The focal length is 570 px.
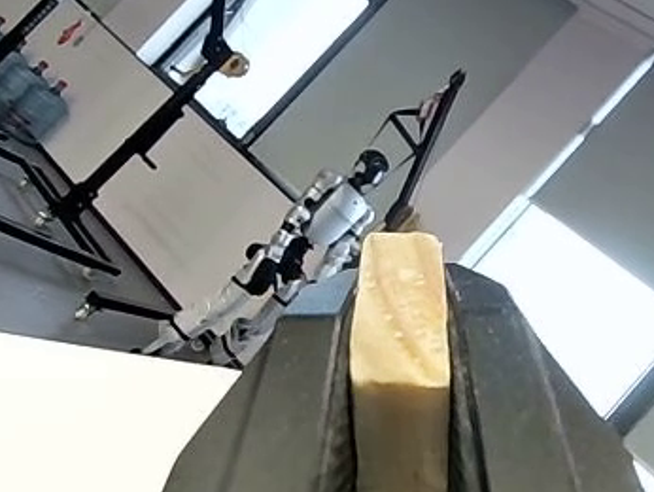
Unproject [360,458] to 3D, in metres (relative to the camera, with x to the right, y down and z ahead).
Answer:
(0.004, 0.028, 0.076)

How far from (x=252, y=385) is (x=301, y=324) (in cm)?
1.1

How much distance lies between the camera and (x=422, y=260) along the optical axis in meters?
0.093

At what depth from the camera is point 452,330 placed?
0.253 ft

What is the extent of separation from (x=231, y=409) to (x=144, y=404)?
0.628 meters

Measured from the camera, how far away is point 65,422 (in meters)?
0.531

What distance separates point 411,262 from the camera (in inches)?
3.64

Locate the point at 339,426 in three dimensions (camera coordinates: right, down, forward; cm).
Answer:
(0.2, 2.1, 6.9)

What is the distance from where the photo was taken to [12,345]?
576 mm

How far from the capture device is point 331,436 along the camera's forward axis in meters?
0.066

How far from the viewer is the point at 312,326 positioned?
8.1 cm

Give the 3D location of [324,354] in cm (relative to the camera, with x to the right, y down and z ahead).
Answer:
(0.0, 1.4, 7.6)

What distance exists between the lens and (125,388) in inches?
25.56

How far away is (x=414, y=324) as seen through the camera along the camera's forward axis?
3.07 inches
